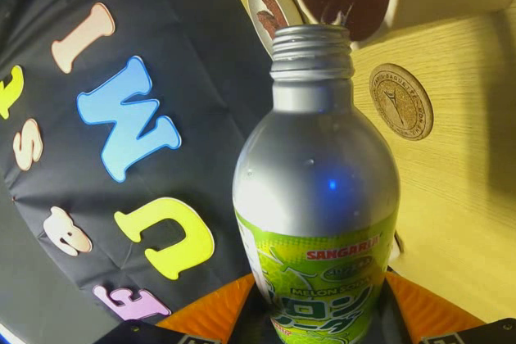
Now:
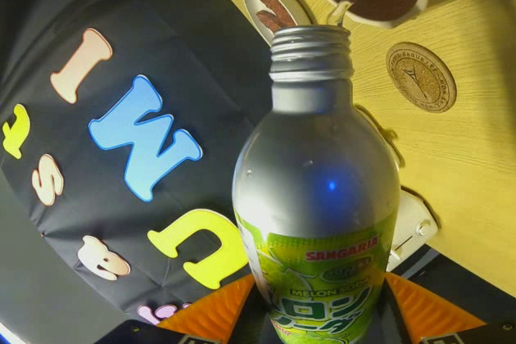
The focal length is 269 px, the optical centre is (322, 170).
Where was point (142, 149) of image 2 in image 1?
[123, 129]
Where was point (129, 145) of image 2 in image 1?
[112, 123]
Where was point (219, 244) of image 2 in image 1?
[184, 235]
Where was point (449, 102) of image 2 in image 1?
[424, 132]
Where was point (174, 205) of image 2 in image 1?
[144, 190]
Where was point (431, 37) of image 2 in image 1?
[416, 62]
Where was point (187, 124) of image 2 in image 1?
[172, 112]
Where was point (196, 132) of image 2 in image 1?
[179, 121]
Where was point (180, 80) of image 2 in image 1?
[173, 67]
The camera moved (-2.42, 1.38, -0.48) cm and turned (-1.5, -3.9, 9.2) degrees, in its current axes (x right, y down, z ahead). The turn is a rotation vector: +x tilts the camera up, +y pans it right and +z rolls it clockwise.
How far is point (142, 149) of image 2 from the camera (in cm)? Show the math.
Same point in image 1: (123, 129)
Lens distortion: too large to triangulate
Depth by eye ~ 72.1 cm
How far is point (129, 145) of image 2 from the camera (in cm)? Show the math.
Same point in image 1: (112, 123)
Lens distortion: too large to triangulate
Depth by eye ~ 70.8 cm
